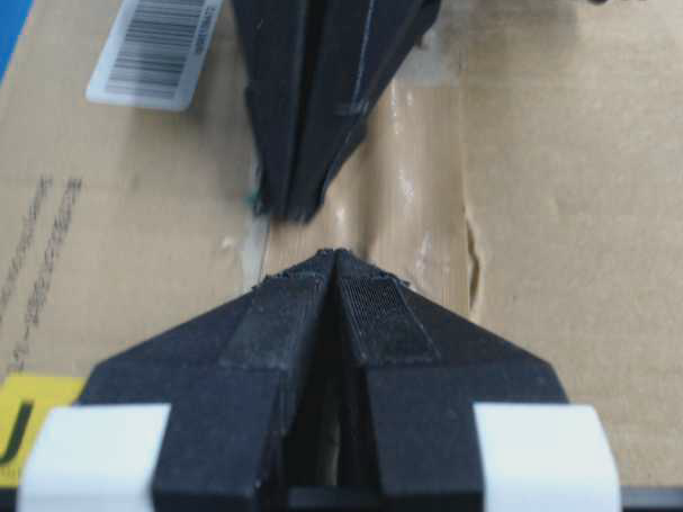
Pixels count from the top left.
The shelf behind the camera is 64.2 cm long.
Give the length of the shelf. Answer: 64.2 cm
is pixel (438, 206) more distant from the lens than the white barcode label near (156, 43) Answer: no
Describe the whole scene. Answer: A close-up view looks onto a brown cardboard surface with a strip of shiny tape running down it, a barcode sticker at the upper left and a yellow label with a black mark at the lower left. Dark gripper fingers with white blocks at their outer sides come in from the bottom edge. Another dark, blurry object reaches in from the top, and a bit of blue shows in the upper left corner.
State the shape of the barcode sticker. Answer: Rectangular with rounded corners
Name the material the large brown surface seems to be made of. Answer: Cardboard
